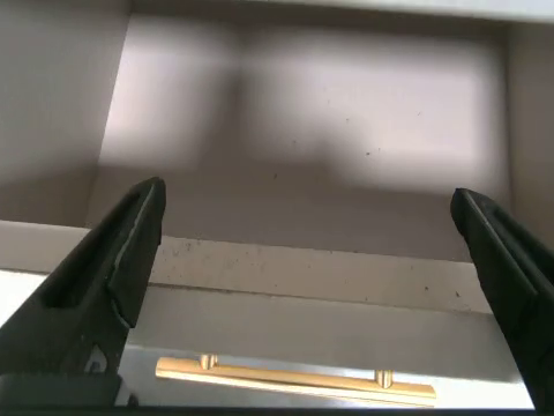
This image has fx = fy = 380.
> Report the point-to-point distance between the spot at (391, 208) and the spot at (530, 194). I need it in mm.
104
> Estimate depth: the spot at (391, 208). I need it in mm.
315
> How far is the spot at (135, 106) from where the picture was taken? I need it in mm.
331
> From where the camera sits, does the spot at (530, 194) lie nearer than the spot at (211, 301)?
no
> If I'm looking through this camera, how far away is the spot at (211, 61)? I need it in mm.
336
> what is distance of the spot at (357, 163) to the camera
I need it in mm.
323
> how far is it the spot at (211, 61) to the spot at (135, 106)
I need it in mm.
78
